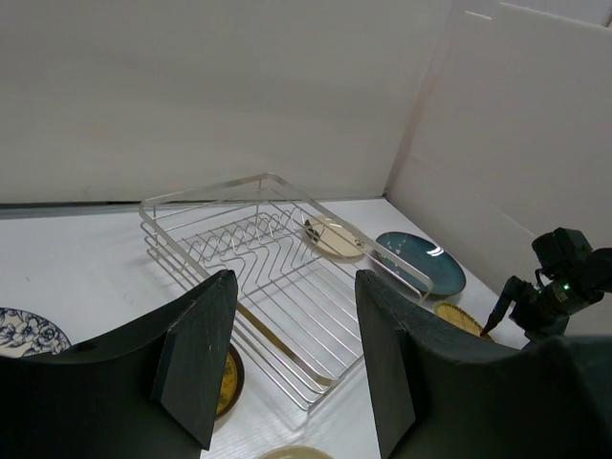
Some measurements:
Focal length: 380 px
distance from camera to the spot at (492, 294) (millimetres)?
Somewhere near 861 mm.
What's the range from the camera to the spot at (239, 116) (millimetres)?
The camera is 767 mm from the spot at (239, 116).
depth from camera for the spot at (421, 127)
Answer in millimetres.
The camera is 1045 mm from the spot at (421, 127).
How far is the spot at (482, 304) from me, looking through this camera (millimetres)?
812 mm from the camera.
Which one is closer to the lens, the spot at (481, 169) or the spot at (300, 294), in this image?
the spot at (300, 294)
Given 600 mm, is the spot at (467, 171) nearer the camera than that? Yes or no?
no
